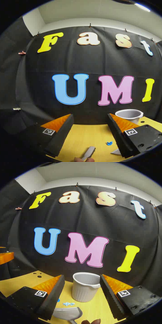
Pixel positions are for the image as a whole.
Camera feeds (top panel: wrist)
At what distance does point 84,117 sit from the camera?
0.606 metres

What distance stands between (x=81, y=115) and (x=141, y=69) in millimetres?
794

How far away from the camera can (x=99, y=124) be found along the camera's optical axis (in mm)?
621

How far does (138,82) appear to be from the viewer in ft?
1.763

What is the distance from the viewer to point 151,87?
51.9 centimetres

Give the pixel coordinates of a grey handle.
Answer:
(89, 153)

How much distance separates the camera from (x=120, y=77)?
0.554m

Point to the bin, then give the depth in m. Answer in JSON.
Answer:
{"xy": [129, 114], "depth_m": 0.442}

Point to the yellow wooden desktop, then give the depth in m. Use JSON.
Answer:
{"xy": [86, 135], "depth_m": 0.464}

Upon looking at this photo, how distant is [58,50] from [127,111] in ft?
2.909

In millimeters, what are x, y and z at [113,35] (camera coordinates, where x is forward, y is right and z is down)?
(612, 349, -599)

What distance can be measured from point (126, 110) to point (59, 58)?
0.785 meters

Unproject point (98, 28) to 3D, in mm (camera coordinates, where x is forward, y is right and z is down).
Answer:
(640, 187, -727)

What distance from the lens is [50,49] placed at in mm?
618

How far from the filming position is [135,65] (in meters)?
0.549

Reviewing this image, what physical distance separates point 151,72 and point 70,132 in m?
1.124

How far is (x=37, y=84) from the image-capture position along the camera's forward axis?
60.7 centimetres
